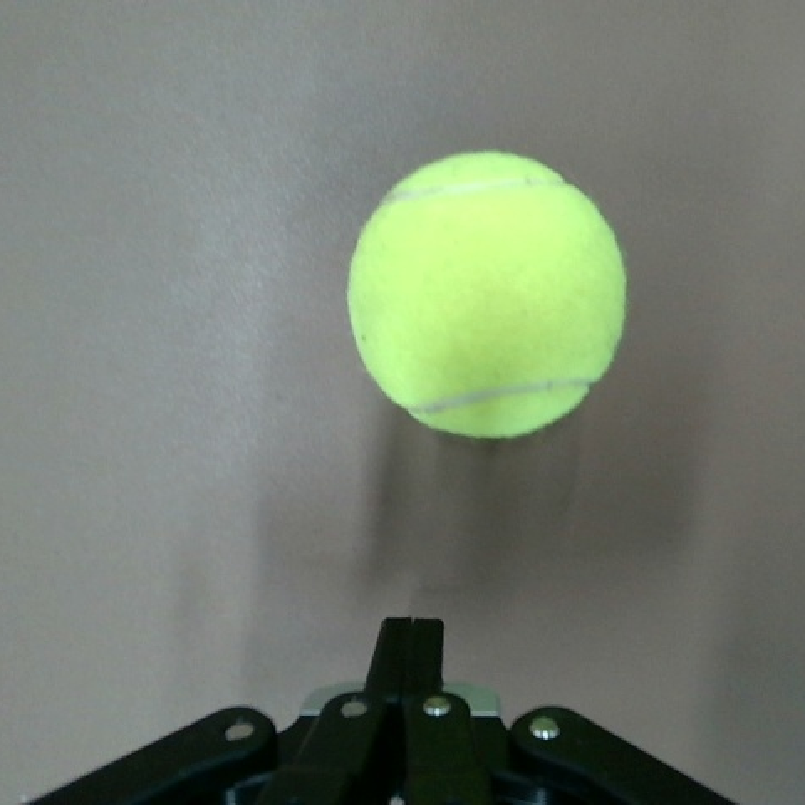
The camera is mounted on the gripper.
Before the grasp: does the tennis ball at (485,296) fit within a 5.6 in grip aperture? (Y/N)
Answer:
Y
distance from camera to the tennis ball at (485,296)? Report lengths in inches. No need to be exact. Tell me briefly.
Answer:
Roughly 5 in from the viewpoint.
